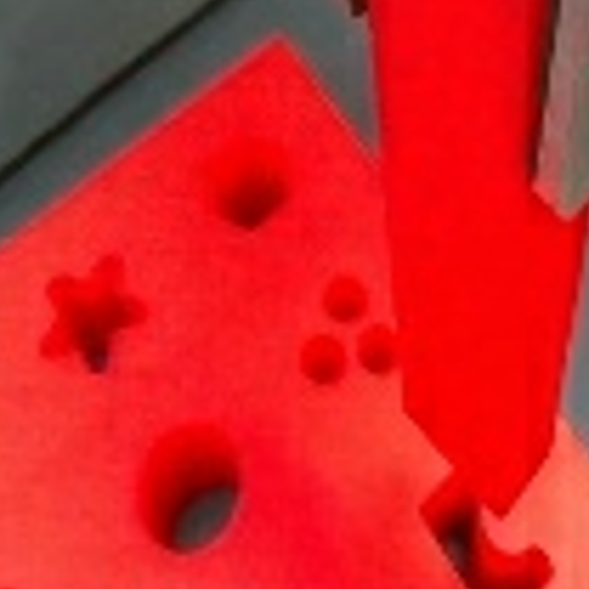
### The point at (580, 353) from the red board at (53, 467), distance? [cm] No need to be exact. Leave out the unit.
21

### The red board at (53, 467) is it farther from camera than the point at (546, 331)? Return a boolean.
true

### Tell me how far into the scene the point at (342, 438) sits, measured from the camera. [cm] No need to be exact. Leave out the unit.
31

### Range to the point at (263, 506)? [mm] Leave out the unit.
305

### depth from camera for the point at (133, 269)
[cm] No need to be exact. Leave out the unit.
35

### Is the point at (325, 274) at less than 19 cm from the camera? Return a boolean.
false

